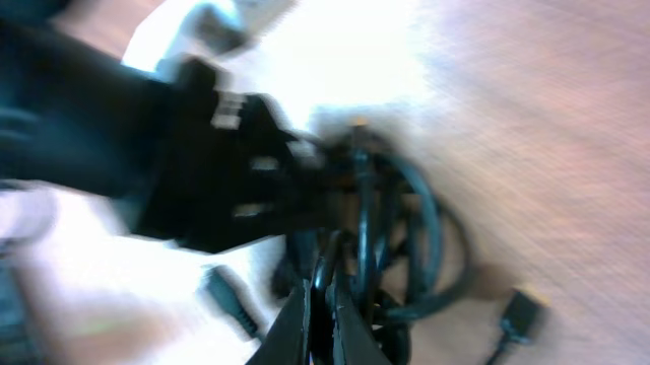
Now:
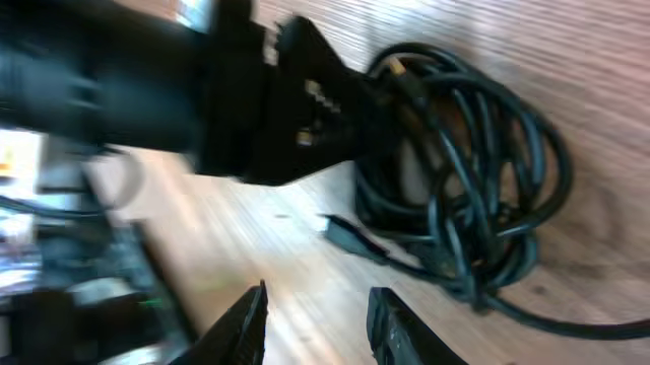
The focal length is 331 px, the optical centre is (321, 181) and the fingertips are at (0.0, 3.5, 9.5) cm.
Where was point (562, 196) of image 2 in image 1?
[453, 293]
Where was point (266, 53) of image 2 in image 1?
[219, 120]
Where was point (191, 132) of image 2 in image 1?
[132, 183]
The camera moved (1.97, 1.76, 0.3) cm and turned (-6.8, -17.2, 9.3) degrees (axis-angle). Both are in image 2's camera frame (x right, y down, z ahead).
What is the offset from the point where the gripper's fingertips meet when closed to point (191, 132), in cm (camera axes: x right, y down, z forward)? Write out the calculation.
Same point in image 1: (132, 183)
Lens distortion: small
Corrected for the turn = (132, 183) rotated by (6.8, 17.2, -9.3) degrees = (246, 165)
Shift in x = 246 − 191 = 55 px
Pixels from centre = 246 − 321 = -75 px
Depth = (focal length × move right − pixels from centre × move ahead) ÷ shift = (331 × 1.97 − (-75) × 0.3) ÷ 55 = (652.07 − (-22.5)) ÷ 55 = 674.57 ÷ 55 = 12.3 cm
Right of the camera = (x − centre x) × depth ÷ focal length = (191 − 321) × 12.3 ÷ 331 = -4.8 cm
Down from the camera = (y − centre y) × depth ÷ focal length = (132 − 181) × 12.3 ÷ 331 = -1.8 cm
Offset = (right, down, depth) − fingertips = (-4.8, -1.8, 12.3) − (0.0, 3.5, 9.5) = (-4.8, -5.3, 2.8) cm
If I closed now, would that point be between the fingertips? no
